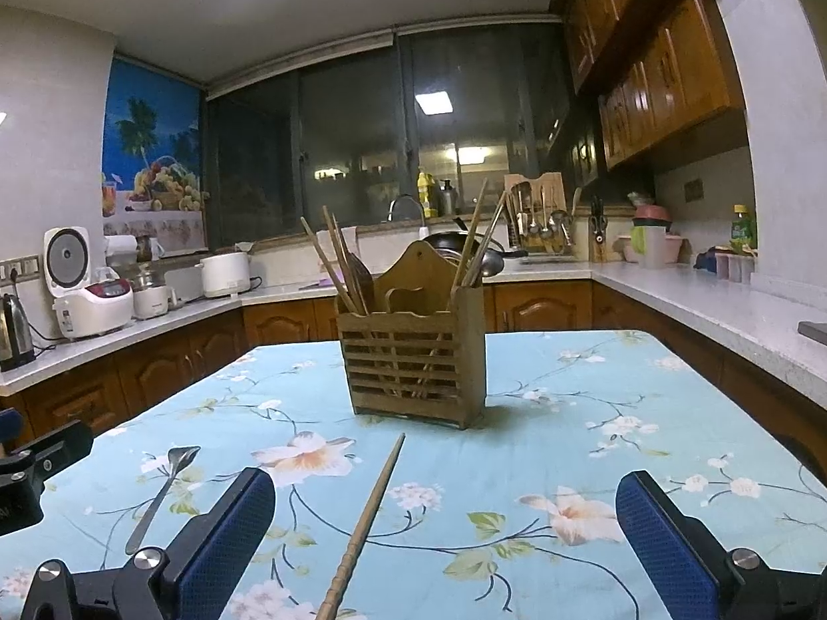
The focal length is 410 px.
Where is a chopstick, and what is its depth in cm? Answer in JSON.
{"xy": [329, 612], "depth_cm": 18.4}
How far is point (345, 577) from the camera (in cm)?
21.2
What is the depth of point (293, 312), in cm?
158.0
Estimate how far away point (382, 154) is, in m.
2.057
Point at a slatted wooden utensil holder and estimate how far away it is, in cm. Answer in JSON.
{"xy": [414, 366], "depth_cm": 41.1}
